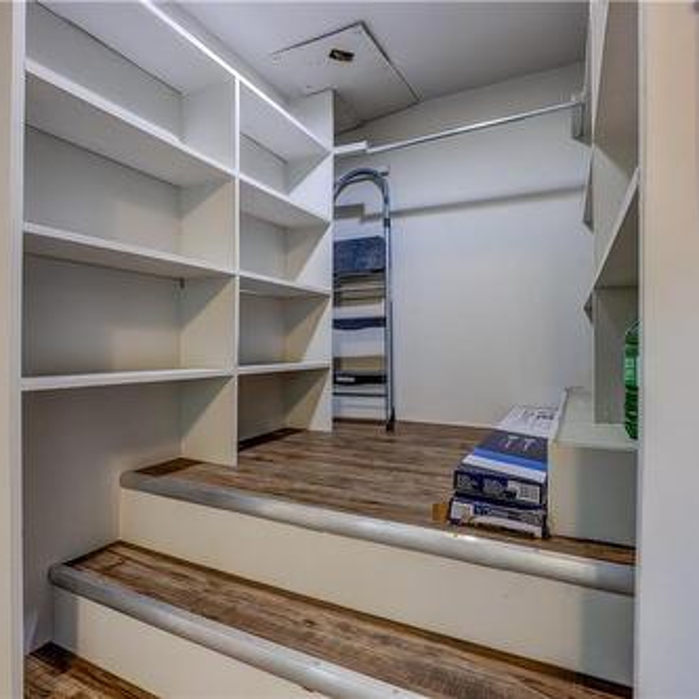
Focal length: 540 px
Q1. I'd like the distance from the camera to pixel (670, 147).
Options: 28.6 cm | 248.2 cm | 58.8 cm | 120.8 cm
A1. 58.8 cm

Q2. Find the distance between the step riser at (397, 582) and the camera.
Options: 102.2 cm | 62.0 cm
A2. 102.2 cm

Q3. For this image, determine the depth of pixel (651, 53).
Options: 37.9 cm | 59.1 cm
A3. 59.1 cm

Q4. Find the distance between the step riser at (397, 582) and pixel (257, 536).
Options: 31.9 cm | 62.9 cm | 244.1 cm | 123.9 cm
A4. 31.9 cm

Q5. Is pixel (257, 536) at less than 200 cm from the camera?
Options: Yes | No
A5. Yes

Q6. How far is pixel (183, 519) to pixel (651, 53)?
Options: 120.3 cm | 253.6 cm
A6. 120.3 cm

Q7. Say whether pixel (183, 519) is located less than 280 cm from the camera that shot this.
Options: No | Yes
A7. Yes

